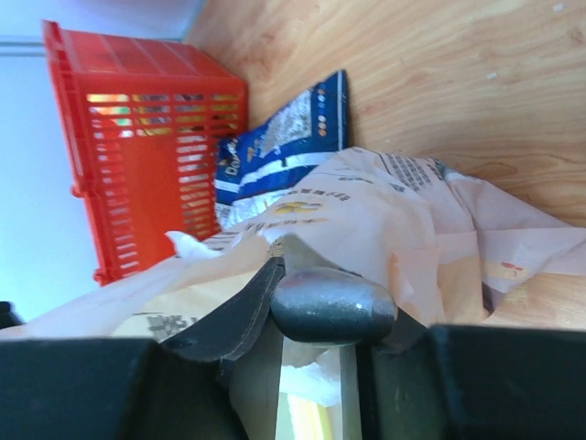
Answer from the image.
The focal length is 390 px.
Calculate the distance from pixel 121,113 to pixel 46,280. (in meters) 0.52 m or so.
Identify whichever of pixel 121,113 and pixel 46,280 lies farther from the camera. Pixel 46,280 is the more distant one.
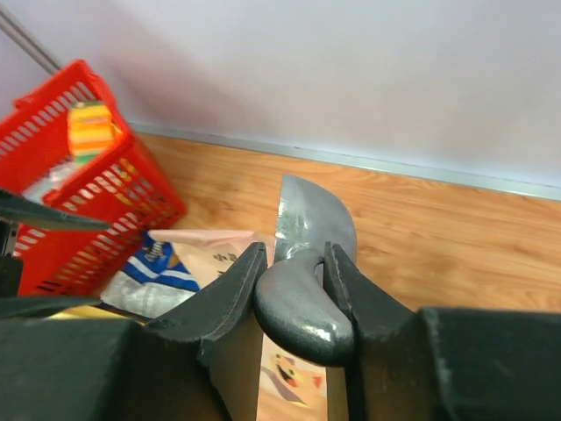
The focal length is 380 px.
Calculate the distance from pixel 500,232 to pixel 266,132. (in meters) 0.47 m or so.
Identify whichever of pixel 266,132 and pixel 449,233 lies farther from the camera. Pixel 266,132 is the more distant one.
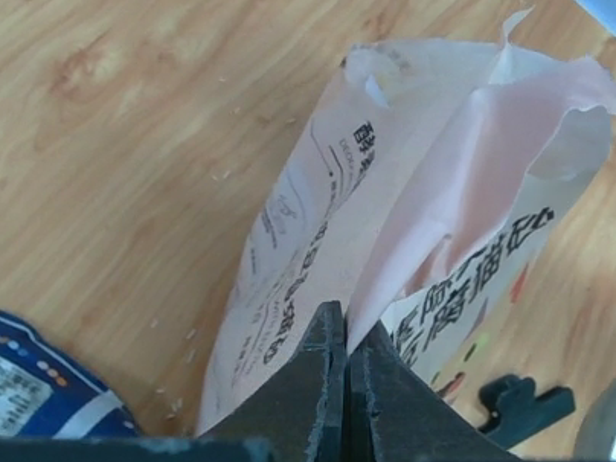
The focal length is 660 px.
Calculate the distance from pixel 584,200 to pixel 491,121. (in meters) 0.43 m or so.
Identify whichever of pixel 491,121 and pixel 137,267 lies farther from the camera. Pixel 137,267 is the more distant one.
